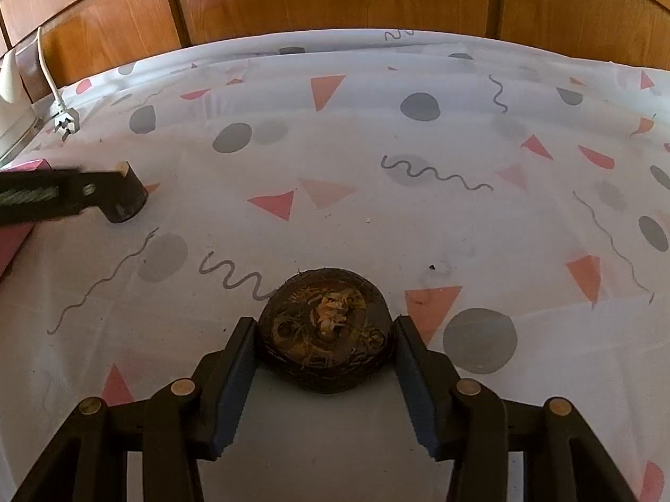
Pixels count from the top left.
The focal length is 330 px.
Width-wise, the dark round fruit at <326, 332> comes in at four centimetres.
